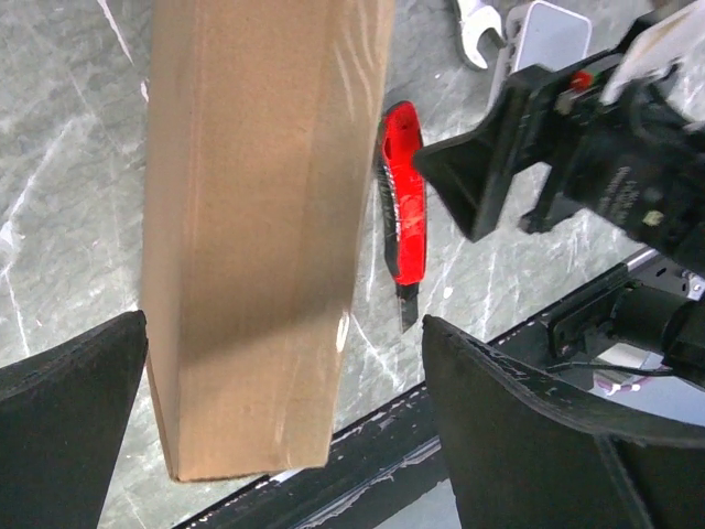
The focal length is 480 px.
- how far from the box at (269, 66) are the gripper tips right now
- 7.8 cm
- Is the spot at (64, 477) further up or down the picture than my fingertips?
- down
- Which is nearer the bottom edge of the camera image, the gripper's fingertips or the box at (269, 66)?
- the gripper's fingertips
